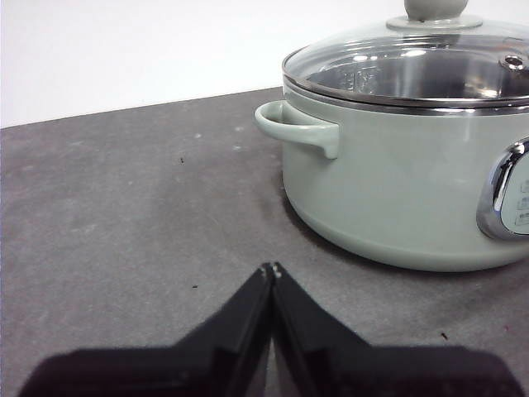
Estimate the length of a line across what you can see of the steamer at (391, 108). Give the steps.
Actual size ≈ 19.5 cm
Edges: (391, 17), (391, 265)
Size in pixels = 265 - 17 = 248 px
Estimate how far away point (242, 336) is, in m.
0.083
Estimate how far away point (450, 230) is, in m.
0.245
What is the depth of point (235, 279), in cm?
30.3
